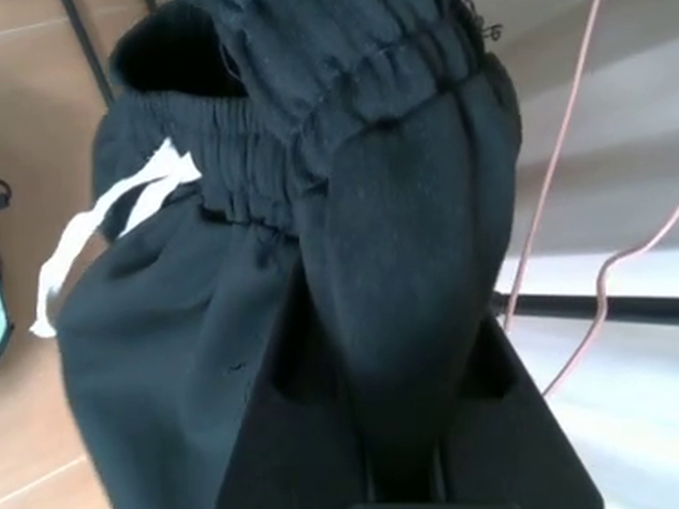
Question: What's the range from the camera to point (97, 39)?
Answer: Estimated at 115.9 cm.

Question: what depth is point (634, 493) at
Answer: Depth: 77.8 cm.

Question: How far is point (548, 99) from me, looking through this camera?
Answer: Around 66.7 cm.

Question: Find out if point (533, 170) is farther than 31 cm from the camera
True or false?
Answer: true

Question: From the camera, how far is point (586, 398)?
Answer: Close to 78.4 cm.

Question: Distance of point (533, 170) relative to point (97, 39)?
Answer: 90.4 cm

